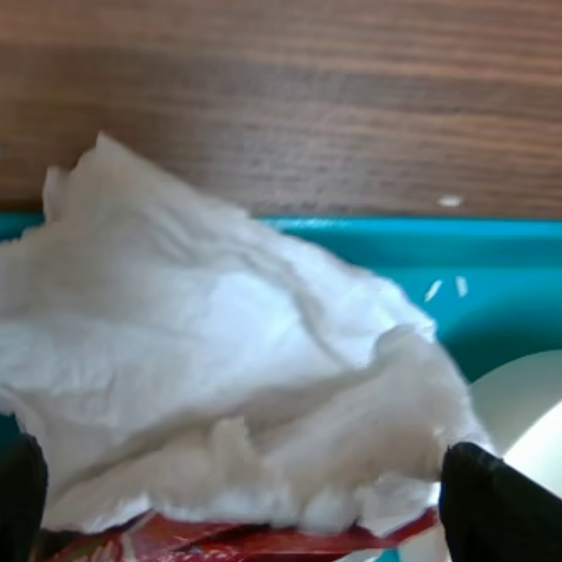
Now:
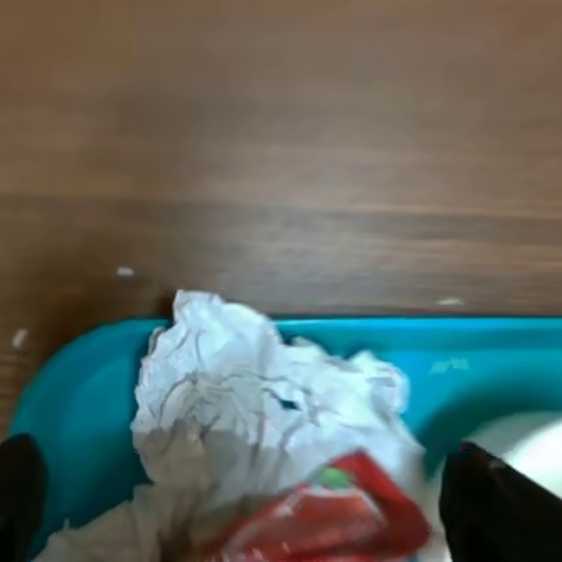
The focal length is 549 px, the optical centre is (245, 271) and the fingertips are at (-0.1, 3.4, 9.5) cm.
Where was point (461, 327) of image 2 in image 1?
[466, 233]
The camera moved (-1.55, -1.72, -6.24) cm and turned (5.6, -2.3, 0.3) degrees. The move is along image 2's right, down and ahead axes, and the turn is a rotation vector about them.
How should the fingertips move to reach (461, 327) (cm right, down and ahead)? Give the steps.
Match in image 1: (466, 233)
Lens distortion: small
Corrected for the turn = (466, 233) rotated by (-5.6, 2.3, -0.3) degrees = (491, 285)
Parallax in y = 285 − 327 = -42 px
Pixels from centre = 285 − 271 = 14 px
Depth = (focal length × move down − pixels from centre × move ahead) ÷ parallax = (549 × (-1.72) − 14 × (-6.24)) ÷ (-42) = (-944.28 − (-87.36)) ÷ (-42) = -856.92 ÷ (-42) = 20.4 cm
Right of the camera = (x − centre x) × depth ÷ focal length = (461 − 245) × 20.4 ÷ 549 = 8.0 cm
Down from the camera = (y − centre y) × depth ÷ focal length = (327 − 271) × 20.4 ÷ 549 = 2.1 cm
Offset = (right, down, depth) − fingertips = (8.0, 2.1, 20.4) − (-0.1, 3.4, 9.5) = (8.1, -1.3, 10.9) cm
Between the fingers? no
